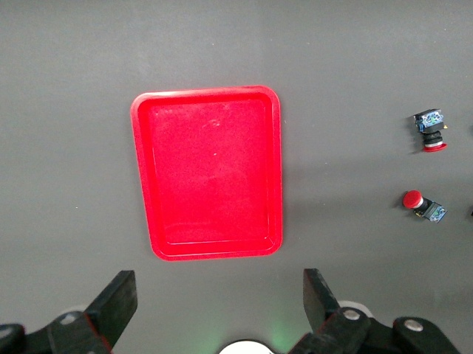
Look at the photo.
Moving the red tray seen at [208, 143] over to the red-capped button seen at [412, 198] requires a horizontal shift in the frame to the right.
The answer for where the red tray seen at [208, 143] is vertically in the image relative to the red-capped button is up.
